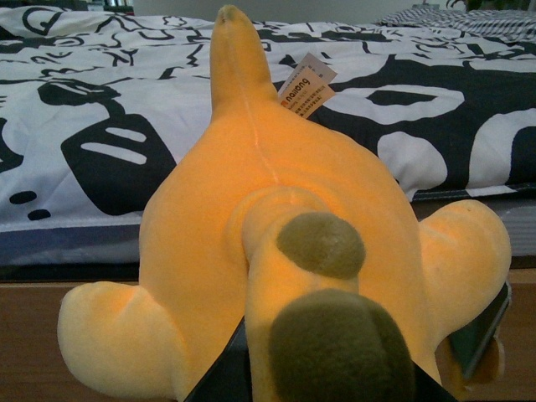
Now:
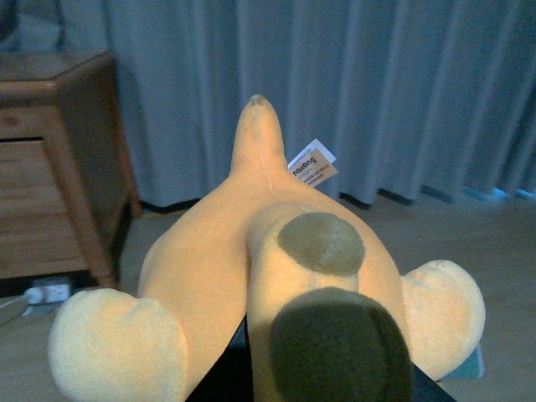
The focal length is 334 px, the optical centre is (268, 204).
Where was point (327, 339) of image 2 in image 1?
on the gripper
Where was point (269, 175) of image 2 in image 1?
moved
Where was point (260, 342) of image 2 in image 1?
on the gripper
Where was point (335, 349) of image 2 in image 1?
on the gripper
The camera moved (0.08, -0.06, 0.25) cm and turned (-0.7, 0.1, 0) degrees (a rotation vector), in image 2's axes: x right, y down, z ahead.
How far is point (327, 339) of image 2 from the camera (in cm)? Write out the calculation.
In image 1: it moves with the camera, so can't triangulate
Depth by eye ≈ 6.3 cm
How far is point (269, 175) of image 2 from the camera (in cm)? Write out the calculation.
In image 1: it moved, so can't triangulate
Depth by eye ≈ 18.0 cm
